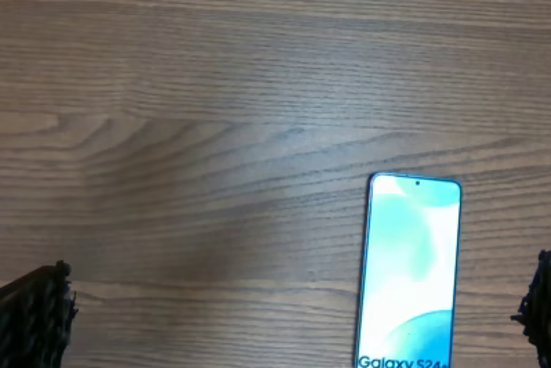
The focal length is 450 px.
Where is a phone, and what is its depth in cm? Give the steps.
Location: (414, 202)
Edges: (363, 275), (455, 281)
Size in pixels = sqrt((455 - 363)^2 + (281 - 275)^2) = 92 px
Real size ≈ 7.4 cm
Depth = focal length * real size / size in pixels = 450 * 7.4 / 92 = 36.2 cm
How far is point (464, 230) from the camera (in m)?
0.36
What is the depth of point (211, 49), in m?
0.35
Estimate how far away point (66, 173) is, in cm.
33.5
